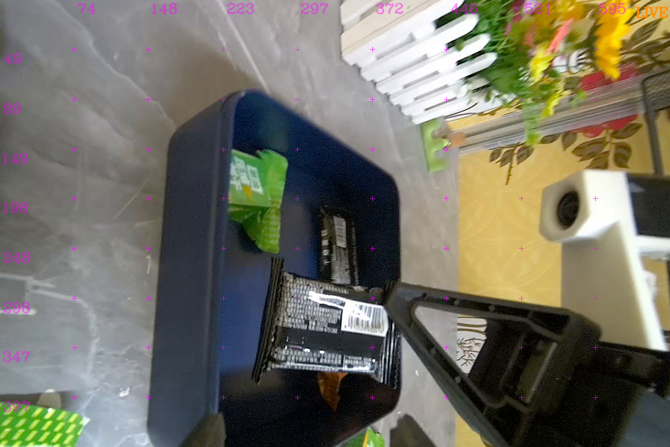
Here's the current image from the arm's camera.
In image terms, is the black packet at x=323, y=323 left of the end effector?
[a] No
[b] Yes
a

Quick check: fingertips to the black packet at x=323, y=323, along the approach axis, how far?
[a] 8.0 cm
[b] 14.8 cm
a

